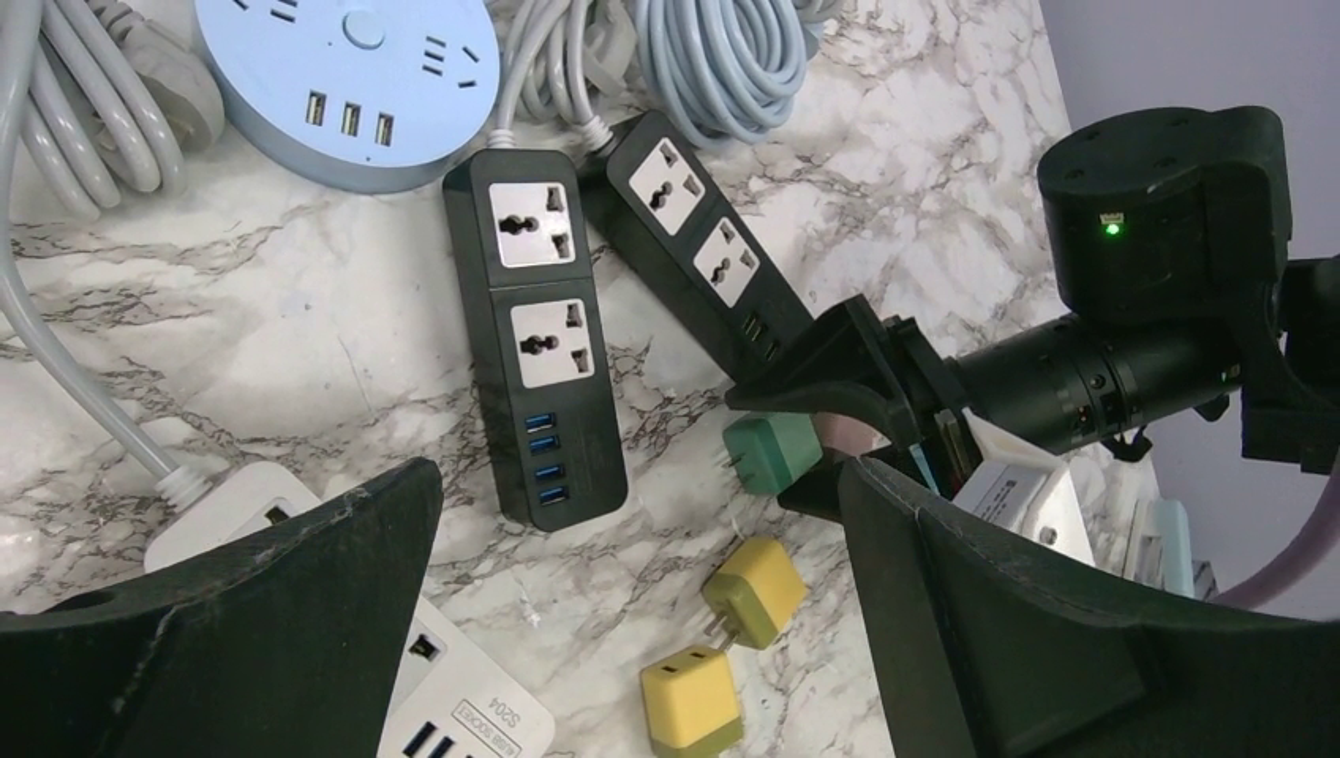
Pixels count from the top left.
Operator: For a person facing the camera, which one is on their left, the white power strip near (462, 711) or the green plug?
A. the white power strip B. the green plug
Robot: B
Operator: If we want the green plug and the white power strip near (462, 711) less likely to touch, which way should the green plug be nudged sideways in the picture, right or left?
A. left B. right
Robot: B
